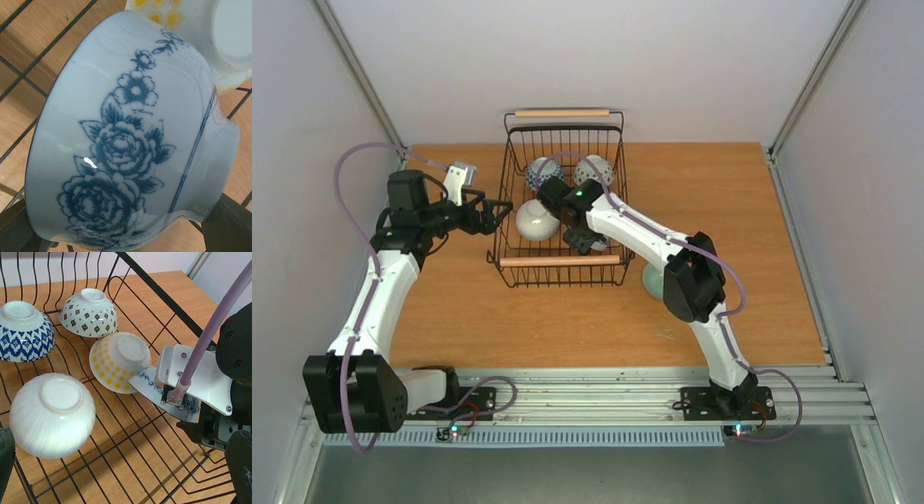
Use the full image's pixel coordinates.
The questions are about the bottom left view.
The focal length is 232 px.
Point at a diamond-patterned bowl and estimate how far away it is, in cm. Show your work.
Pixel: (88, 312)
Edge pixels: (66, 329), (111, 303)
Apparent span = √((111 - 66)² + (329 - 303)²) = 52 px
True span ≈ 9.7 cm
Depth = focal length × true span / apparent span = 232 × 9.7 / 52 = 43.3 cm
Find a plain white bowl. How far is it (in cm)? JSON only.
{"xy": [52, 414], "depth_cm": 26.9}
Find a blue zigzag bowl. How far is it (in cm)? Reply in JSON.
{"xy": [17, 331], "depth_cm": 32.9}
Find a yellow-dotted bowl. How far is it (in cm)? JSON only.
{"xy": [119, 361], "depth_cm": 36.5}
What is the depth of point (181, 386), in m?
0.20
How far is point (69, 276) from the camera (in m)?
0.57
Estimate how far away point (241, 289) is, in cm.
12.6
